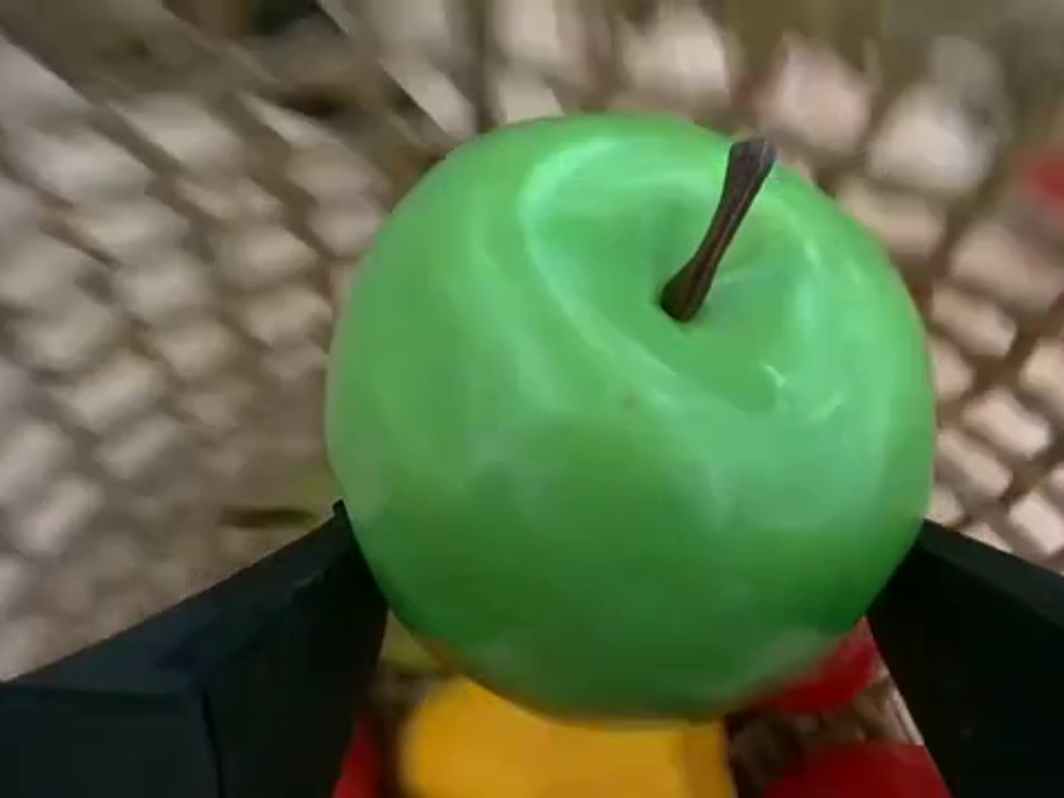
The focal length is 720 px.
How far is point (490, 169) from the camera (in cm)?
7.9
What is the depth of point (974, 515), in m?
0.198
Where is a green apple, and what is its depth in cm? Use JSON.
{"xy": [623, 422], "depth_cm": 6.9}
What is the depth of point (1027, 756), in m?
0.073
